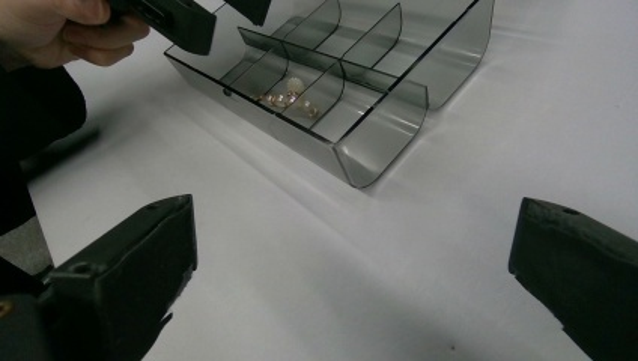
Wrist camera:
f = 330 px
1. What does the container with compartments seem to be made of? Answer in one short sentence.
It seems to be made of clear, slightly tinted plastic.
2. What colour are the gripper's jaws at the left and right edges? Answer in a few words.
Black or very dark grey.
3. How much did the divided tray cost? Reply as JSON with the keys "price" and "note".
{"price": null, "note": "The photo doesn't show what the tray cost."}
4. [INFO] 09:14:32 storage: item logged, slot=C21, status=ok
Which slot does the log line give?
Slot C21
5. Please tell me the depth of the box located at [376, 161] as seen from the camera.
It's about 161mm away.
